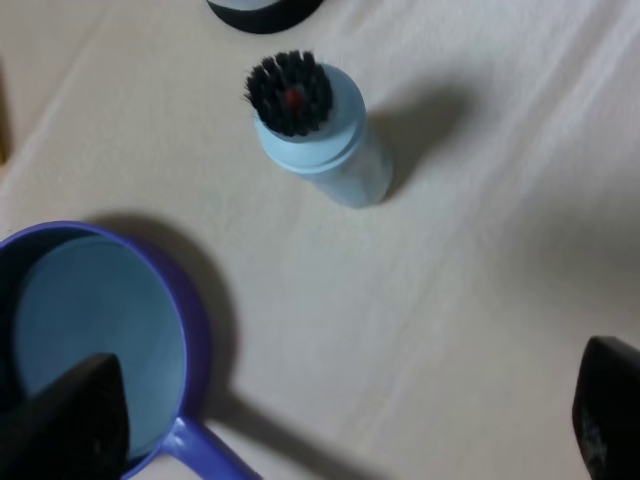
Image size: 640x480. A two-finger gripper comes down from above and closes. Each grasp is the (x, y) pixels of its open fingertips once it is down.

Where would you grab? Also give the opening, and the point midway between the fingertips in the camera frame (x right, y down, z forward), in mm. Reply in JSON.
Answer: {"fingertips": [[243, 47], [383, 203]], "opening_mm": 77, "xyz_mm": [-3, -40, 215]}

